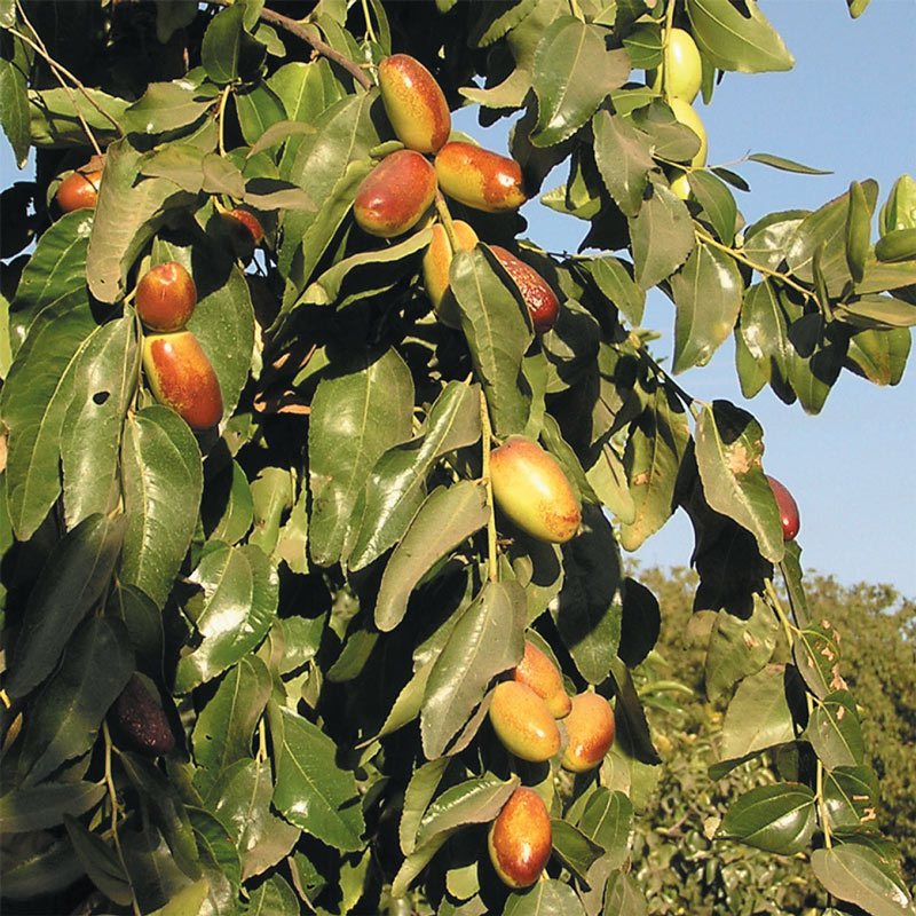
> Not the length, the width: how wide is the green leaf at (352,439)?
1.1 in.
> Not the length, the width: how wide is the yellow-green fruit at (534,490)?
0.7 in.
> Which is the more distant of the green leaf at (352,439) and the yellow-green fruit at (534,490)?
The green leaf.
